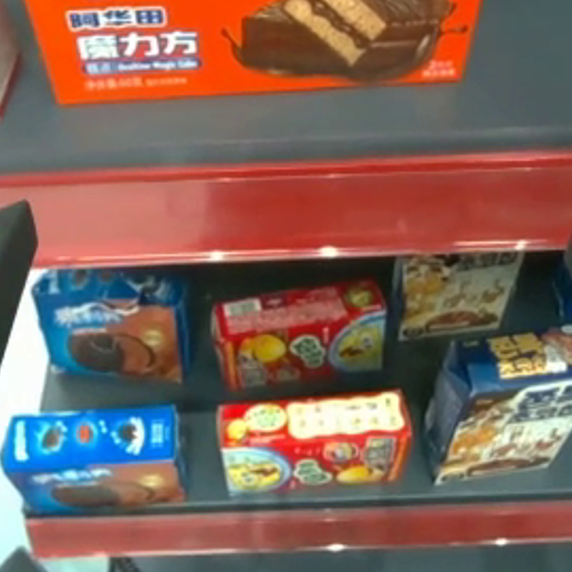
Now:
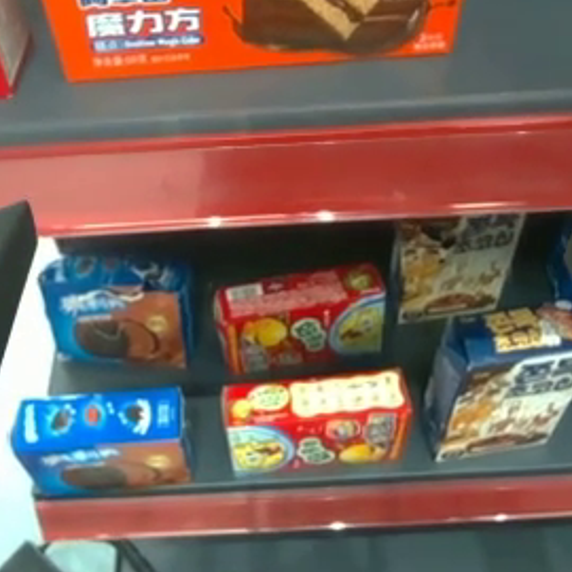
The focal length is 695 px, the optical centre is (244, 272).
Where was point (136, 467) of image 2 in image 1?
[129, 486]
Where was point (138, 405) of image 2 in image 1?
[132, 424]
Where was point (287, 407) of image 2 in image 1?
[283, 429]
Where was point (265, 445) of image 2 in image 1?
[261, 466]
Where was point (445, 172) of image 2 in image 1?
[453, 207]
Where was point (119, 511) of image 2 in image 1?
[111, 529]
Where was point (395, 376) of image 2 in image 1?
[395, 397]
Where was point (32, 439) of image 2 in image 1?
[23, 457]
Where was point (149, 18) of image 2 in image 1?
[144, 40]
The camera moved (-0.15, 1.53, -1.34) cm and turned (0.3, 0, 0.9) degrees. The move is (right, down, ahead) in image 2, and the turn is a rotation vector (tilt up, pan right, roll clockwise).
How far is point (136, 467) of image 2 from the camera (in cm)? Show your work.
In image 1: (129, 486)
Lens distortion: small
Without the rotation = (129, 486) rotated by (-0.3, 0, -0.9) degrees = (132, 492)
Parallax in y = 492 − 467 = 25 px
Pixels from centre = 492 − 272 = 220 px
Depth = (focal length × move down − pixels from centre × move ahead) ÷ parallax = (695 × 1.53 − 220 × (-1.34)) ÷ 25 = (1063.35 − (-294.8)) ÷ 25 = 1358.15 ÷ 25 = 54.3 cm
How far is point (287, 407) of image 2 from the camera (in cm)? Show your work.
In image 1: (283, 429)
Lens distortion: small
Without the rotation = (283, 429) rotated by (-0.3, 0, -0.9) degrees = (286, 432)
Parallax in y = 432 − 407 = 25 px
Pixels from centre = 432 − 272 = 160 px
Depth = (focal length × move down − pixels from centre × move ahead) ÷ parallax = (695 × 1.53 − 160 × (-1.34)) ÷ 25 = (1063.35 − (-214.4)) ÷ 25 = 1277.75 ÷ 25 = 51.1 cm
